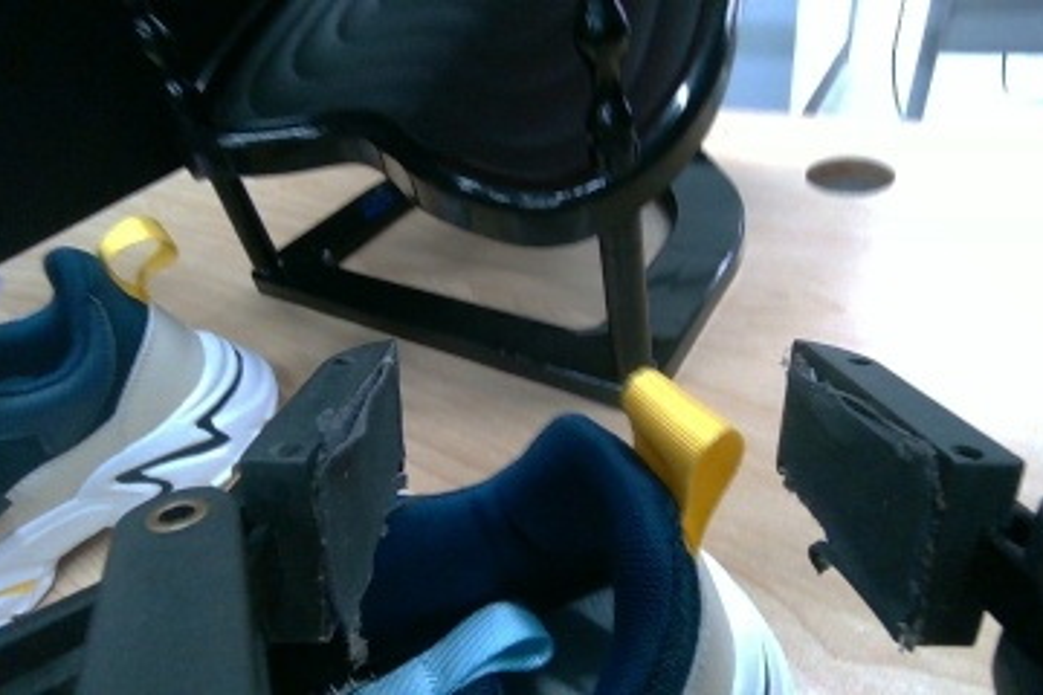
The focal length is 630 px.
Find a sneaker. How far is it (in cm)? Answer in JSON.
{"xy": [102, 406], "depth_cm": 23.1}
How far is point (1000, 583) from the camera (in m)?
0.064
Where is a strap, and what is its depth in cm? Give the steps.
Pixel: (685, 441)
Edges: (647, 369), (718, 498)
Apparent span = sqrt((718 - 647)^2 + (498 - 369)^2) = 147 px
Actual span ≈ 2.7 cm
Distance from the camera = focal length * actual span / apparent span = 630 * 2.7 / 147 = 11.6 cm
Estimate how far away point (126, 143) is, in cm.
56.9
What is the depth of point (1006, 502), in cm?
6.5
